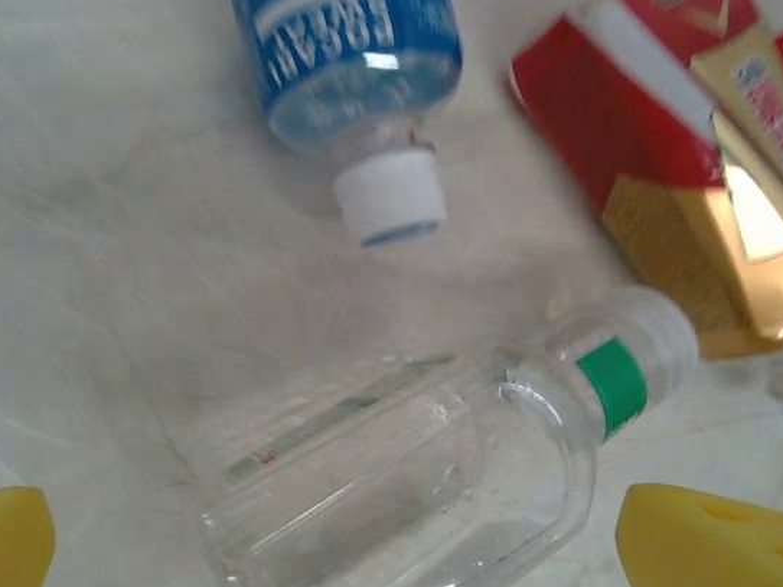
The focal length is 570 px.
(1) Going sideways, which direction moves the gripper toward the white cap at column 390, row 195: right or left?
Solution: right
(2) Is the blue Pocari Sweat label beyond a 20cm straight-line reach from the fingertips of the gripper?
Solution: no
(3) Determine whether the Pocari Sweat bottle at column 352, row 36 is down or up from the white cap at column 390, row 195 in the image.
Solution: up
